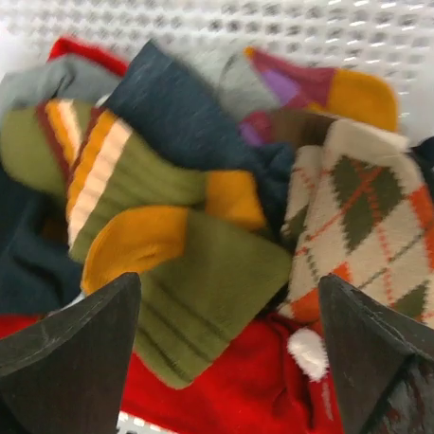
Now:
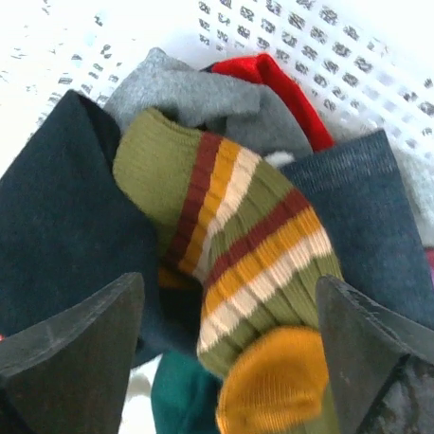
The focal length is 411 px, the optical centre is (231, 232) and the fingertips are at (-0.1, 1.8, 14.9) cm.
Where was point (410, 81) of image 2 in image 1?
out of view
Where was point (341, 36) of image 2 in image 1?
out of view
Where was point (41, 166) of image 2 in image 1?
out of view
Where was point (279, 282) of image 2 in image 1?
[104, 175]
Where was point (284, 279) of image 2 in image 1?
[111, 173]
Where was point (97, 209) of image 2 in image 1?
out of view
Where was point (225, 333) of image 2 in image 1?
[81, 229]
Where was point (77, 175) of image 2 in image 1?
out of view
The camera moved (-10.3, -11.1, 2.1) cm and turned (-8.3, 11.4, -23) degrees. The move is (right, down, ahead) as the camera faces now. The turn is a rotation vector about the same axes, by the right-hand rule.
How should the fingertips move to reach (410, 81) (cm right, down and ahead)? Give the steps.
Same point in image 1: out of view, so can't triangulate
Depth ≈ 15.0 cm
Right of the camera = (x - centre x) * depth / focal length = (410 - 231) * 15.0 / 411 = 6.5 cm
Down from the camera = (y - centre y) * depth / focal length = (81 - 232) * 15.0 / 411 = -5.5 cm
From the fingertips = (right, down, depth) - fingertips = (6.5, -5.5, 15.0) - (-0.1, 1.8, 14.9) = (6.6, -7.3, 0.1) cm
Between the fingers? no
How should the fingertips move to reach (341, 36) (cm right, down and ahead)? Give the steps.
Same point in image 1: out of view, so can't triangulate
Depth ≈ 15.0 cm
Right of the camera = (x - centre x) * depth / focal length = (341 - 231) * 15.0 / 411 = 4.0 cm
Down from the camera = (y - centre y) * depth / focal length = (36 - 232) * 15.0 / 411 = -7.2 cm
From the fingertips = (right, down, depth) - fingertips = (4.0, -7.2, 15.0) - (-0.1, 1.8, 14.9) = (4.1, -9.0, 0.1) cm
Between the fingers? no
